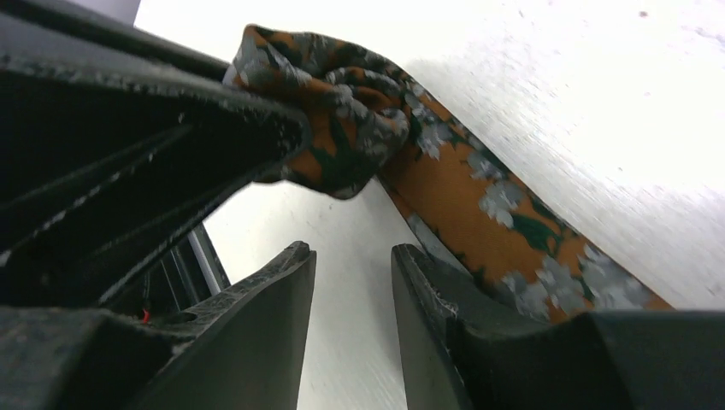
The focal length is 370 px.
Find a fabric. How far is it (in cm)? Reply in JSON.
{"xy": [388, 134], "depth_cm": 12.6}
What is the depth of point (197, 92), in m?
0.084
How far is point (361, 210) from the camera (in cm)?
17.0
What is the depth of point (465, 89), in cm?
14.0
